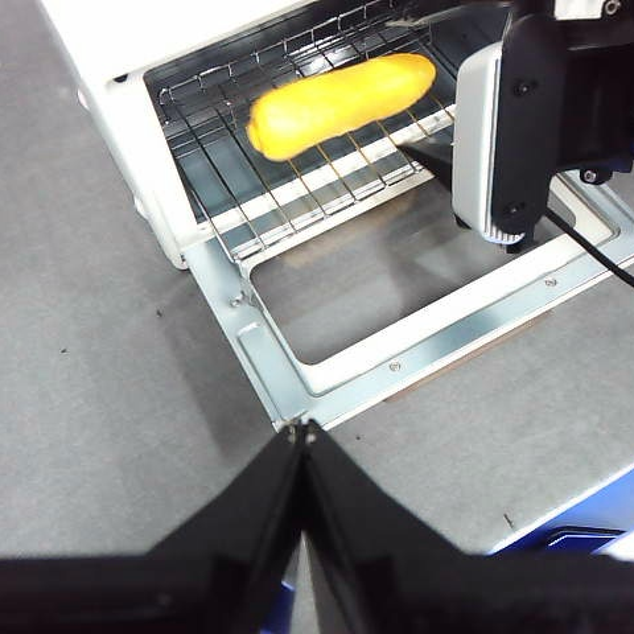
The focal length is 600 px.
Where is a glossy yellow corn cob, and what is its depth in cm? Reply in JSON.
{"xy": [322, 106], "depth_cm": 37.6}
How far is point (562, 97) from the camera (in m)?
0.218
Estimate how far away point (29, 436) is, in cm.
41.5
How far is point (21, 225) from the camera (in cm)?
49.4
